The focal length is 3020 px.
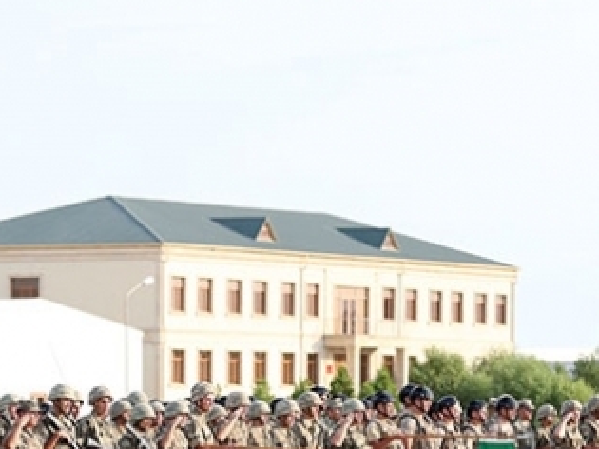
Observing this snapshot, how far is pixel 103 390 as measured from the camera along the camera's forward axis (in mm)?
27601

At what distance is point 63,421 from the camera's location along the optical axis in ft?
88.2

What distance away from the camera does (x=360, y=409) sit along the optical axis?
102ft

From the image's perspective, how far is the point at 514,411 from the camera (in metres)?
35.1

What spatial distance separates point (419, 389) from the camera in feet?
107

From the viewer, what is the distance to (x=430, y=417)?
32.6 m
